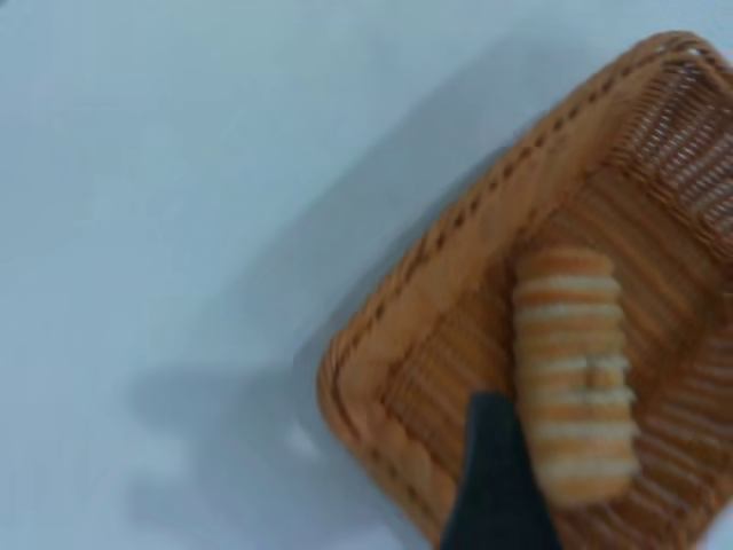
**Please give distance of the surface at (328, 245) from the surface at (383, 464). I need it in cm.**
15.1 cm

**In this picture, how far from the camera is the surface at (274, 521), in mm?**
403 mm

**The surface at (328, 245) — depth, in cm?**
43.6 cm

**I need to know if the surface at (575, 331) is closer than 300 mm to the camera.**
nope

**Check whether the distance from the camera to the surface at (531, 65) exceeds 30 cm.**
yep

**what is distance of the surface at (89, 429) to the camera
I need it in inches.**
15.5 in

